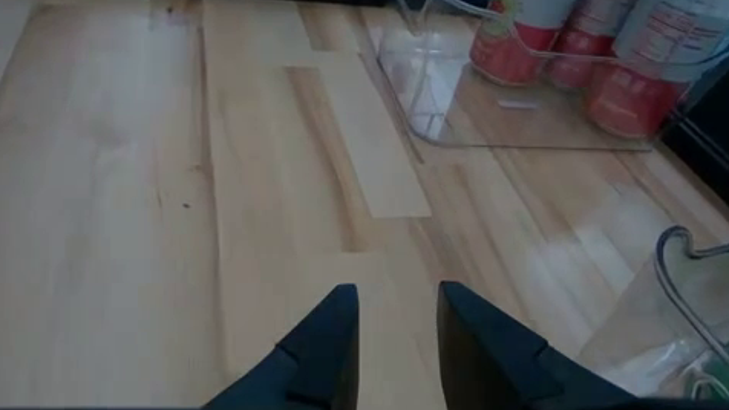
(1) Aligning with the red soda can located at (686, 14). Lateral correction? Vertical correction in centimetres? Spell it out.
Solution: Right: twenty-three centimetres / up: seven centimetres.
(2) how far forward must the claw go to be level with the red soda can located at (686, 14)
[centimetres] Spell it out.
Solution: Twenty-eight centimetres.
